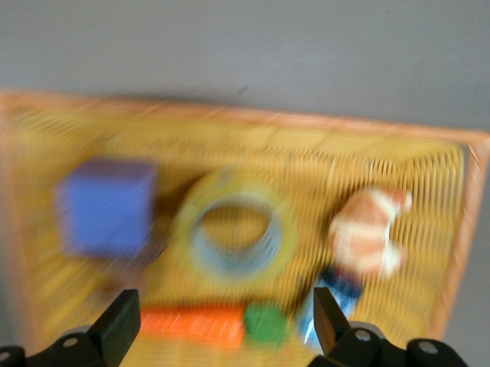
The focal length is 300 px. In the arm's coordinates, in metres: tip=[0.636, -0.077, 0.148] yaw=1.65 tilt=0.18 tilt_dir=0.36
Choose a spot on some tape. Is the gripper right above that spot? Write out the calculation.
Tape: at (236, 232)
Going straight down, the gripper lands at: (227, 203)
Error right in the image ≈ 0.009 m
Error up in the image ≈ -0.032 m
Image right, in the arm's axes = (cos(yaw), sin(yaw)) = (cos(1.65), sin(1.65)) = (-0.079, 0.997)
Image up, in the arm's axes = (-sin(yaw), cos(yaw)) = (-0.997, -0.079)
Move = error right · image right + error up · image up = 0.009 · (-0.079, 0.997) + (-0.032) · (-0.997, -0.079) = (0.031, 0.012) m
New position = tip + move = (0.636, -0.077) + (0.031, 0.012) = (0.667, -0.065) m
Distance to move = √(0.031² + 0.012²) = 0.033 m
Lined up (within 0.02 m)? 0.033 ≥ 0.02, so no
